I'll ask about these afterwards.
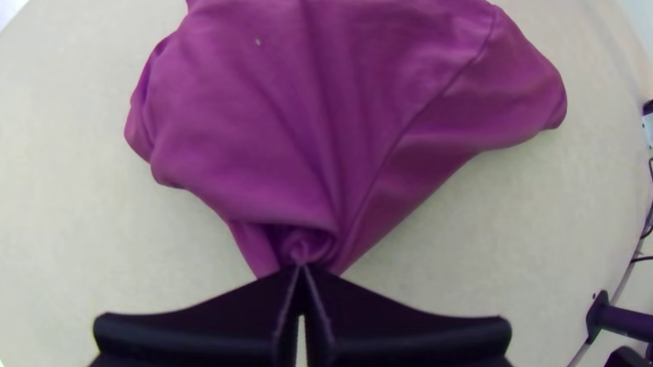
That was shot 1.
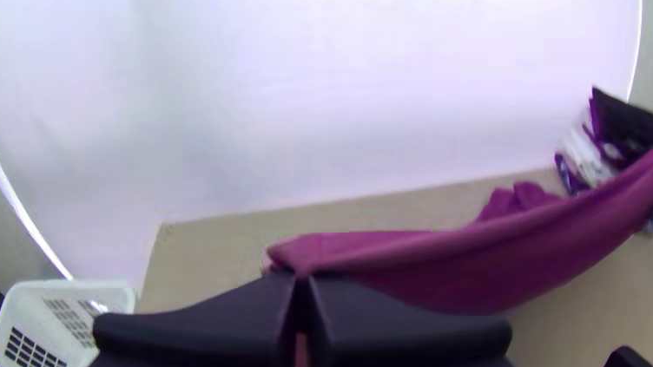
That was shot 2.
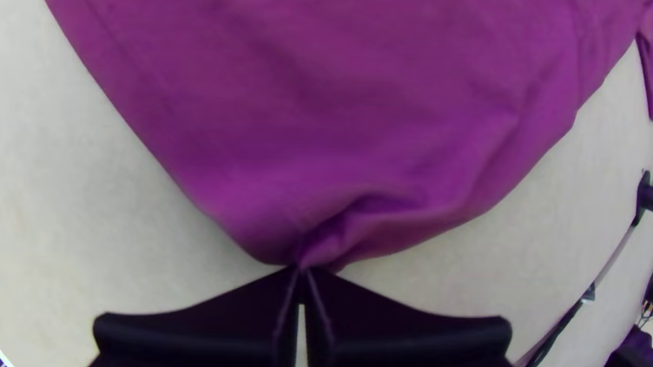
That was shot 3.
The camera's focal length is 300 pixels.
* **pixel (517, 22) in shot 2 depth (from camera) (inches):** 17.9
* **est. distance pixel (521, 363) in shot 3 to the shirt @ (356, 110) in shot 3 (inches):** 10.0
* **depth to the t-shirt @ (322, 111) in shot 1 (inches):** 5.5
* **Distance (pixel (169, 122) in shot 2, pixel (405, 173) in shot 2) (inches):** 18.4
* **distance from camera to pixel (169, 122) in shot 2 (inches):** 18.0
